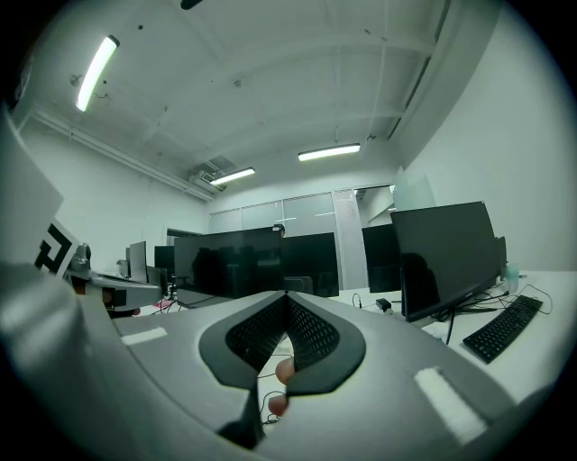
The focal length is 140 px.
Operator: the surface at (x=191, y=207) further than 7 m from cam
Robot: No.
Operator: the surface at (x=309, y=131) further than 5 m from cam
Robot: No.
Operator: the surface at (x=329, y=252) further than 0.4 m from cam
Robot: Yes.
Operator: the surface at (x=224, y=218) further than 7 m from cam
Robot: No.
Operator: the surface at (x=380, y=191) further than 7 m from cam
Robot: No.
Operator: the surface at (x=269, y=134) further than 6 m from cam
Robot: No.
